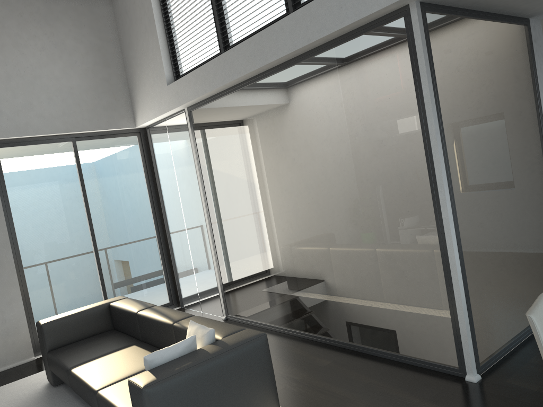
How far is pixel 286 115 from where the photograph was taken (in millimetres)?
4424

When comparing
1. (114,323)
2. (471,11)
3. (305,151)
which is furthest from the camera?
(114,323)

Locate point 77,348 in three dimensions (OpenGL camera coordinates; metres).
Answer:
(-1.86, -1.39, -4.49)

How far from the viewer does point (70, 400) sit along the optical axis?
4.27 meters

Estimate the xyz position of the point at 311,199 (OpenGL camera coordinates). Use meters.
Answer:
(0.37, 0.04, -4.37)

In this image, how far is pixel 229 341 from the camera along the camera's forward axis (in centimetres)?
311

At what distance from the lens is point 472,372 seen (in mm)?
3374

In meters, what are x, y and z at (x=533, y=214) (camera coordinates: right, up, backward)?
(2.31, -0.10, -4.13)

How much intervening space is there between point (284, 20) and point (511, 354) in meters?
3.27

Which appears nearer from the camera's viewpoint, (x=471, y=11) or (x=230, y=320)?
(x=471, y=11)

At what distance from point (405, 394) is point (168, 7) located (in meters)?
4.97

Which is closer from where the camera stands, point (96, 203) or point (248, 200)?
point (248, 200)

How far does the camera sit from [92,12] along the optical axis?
641 cm

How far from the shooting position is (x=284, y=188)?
464 cm

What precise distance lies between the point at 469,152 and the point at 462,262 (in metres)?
0.83

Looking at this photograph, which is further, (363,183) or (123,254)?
(123,254)

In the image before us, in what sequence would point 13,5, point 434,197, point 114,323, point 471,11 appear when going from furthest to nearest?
point 13,5
point 114,323
point 471,11
point 434,197

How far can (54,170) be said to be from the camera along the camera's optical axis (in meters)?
6.09

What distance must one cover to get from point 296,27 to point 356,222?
67.3 inches

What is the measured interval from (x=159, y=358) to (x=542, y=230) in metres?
3.47

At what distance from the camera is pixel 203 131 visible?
560 centimetres

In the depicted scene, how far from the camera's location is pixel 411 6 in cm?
324

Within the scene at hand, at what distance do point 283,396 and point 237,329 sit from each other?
29.1 inches
